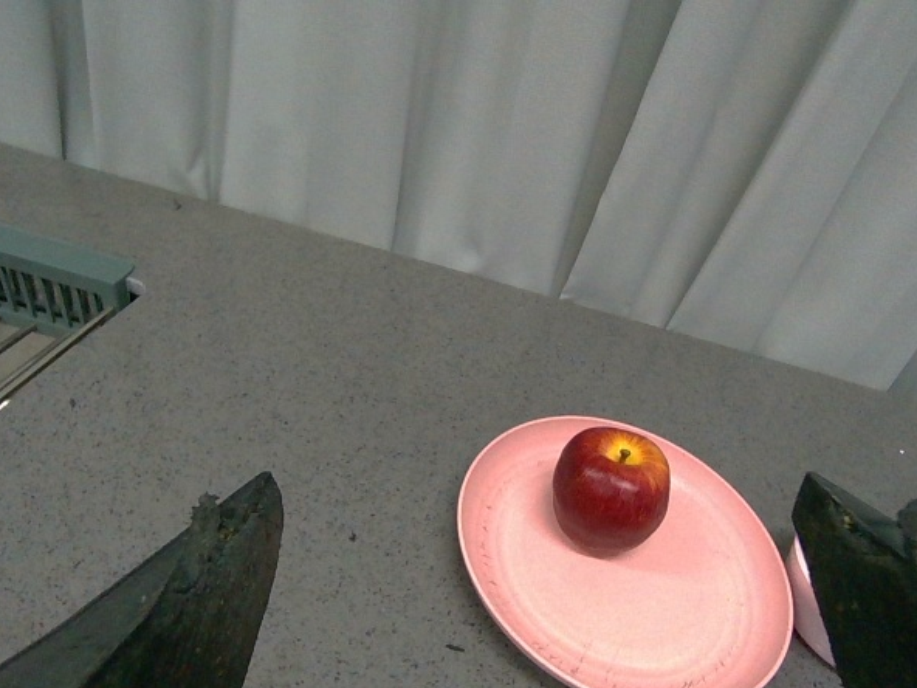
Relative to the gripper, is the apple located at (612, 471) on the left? No.
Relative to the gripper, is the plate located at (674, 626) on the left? No.
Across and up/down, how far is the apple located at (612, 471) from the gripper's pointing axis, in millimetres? Right by 74 mm, down by 172 mm.
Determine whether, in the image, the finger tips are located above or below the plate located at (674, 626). Above.
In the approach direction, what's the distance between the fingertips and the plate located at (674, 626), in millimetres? 179 mm.
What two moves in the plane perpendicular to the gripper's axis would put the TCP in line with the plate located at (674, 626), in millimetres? Right by 115 mm, down by 261 mm.
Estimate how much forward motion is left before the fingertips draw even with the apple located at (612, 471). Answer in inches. 9 in.
